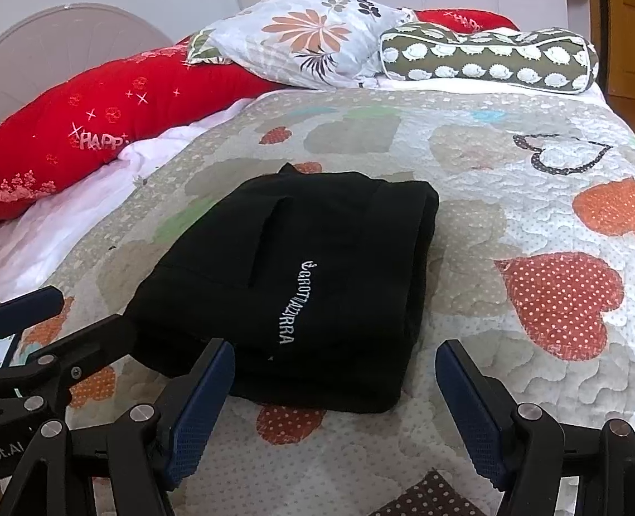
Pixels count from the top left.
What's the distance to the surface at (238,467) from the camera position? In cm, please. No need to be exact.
16 centimeters
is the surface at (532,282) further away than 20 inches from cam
no
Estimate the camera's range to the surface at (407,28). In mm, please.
519 millimeters
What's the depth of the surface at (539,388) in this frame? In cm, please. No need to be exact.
15 centimeters
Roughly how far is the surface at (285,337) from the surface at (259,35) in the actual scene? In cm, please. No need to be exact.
66 centimeters
